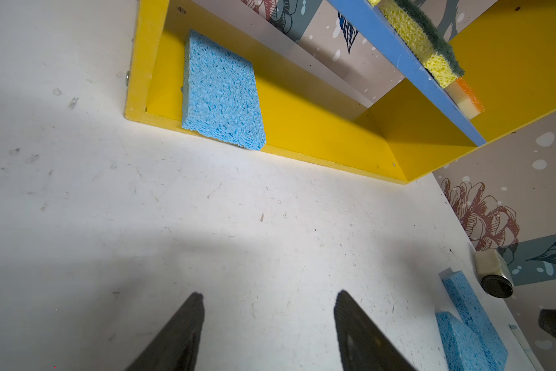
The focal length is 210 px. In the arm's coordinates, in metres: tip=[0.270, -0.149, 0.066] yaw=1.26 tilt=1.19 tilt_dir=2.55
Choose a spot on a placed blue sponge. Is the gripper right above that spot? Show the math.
Placed blue sponge: at (221, 98)
Spot straight below the gripper: (214, 315)
Error right in the picture ~ -0.030 m, after correcting for the viewing angle (in raw pixels, the point is right of the landing spot)
Error up in the picture ~ 0.159 m
Picture right, in the arm's axes = (cos(yaw), sin(yaw)) = (cos(1.26), sin(1.26)) = (0.306, 0.952)
Picture up, in the arm's axes = (-sin(yaw), cos(yaw)) = (-0.952, 0.306)
Move = error right * picture right + error up * picture up = -0.030 * (0.306, 0.952) + 0.159 * (-0.952, 0.306) = (-0.161, 0.020) m
New position = tip + move = (0.270, -0.149) + (-0.161, 0.020) = (0.109, -0.129) m
Length of the move = sqrt((-0.161)**2 + 0.020**2) = 0.162 m
Lined up (within 0.02 m)? 0.162 >= 0.02, so no
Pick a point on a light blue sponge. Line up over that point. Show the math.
Light blue sponge: at (455, 282)
Spot straight below the gripper: (214, 315)
Error right in the picture ~ 0.408 m
Error up in the picture ~ 0.061 m
Picture right, in the arm's axes = (cos(yaw), sin(yaw)) = (cos(1.26), sin(1.26)) = (0.306, 0.952)
Picture up, in the arm's axes = (-sin(yaw), cos(yaw)) = (-0.952, 0.306)
Move = error right * picture right + error up * picture up = 0.408 * (0.306, 0.952) + 0.061 * (-0.952, 0.306) = (0.067, 0.407) m
New position = tip + move = (0.270, -0.149) + (0.067, 0.407) = (0.337, 0.258) m
Length of the move = sqrt(0.067**2 + 0.407**2) = 0.412 m
Lined up to begin with (within 0.02 m)? 0.412 >= 0.02, so no
